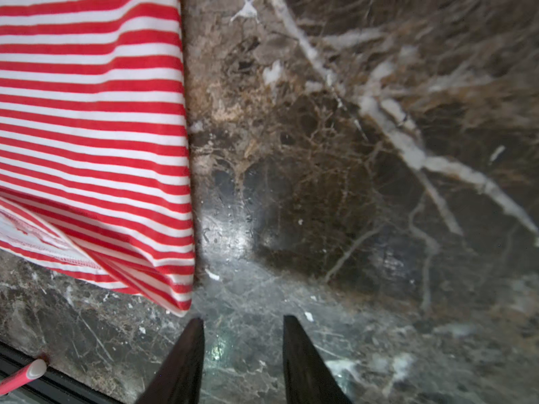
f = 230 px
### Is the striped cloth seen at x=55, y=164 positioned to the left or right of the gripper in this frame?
left

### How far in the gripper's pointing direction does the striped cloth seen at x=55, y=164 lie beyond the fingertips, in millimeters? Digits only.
88

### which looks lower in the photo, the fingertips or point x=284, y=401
point x=284, y=401

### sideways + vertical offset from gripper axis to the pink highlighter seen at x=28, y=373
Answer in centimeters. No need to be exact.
21 left, 15 down

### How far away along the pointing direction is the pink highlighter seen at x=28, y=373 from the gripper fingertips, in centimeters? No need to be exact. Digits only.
7

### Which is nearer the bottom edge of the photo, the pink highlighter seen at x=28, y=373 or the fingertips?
the pink highlighter seen at x=28, y=373

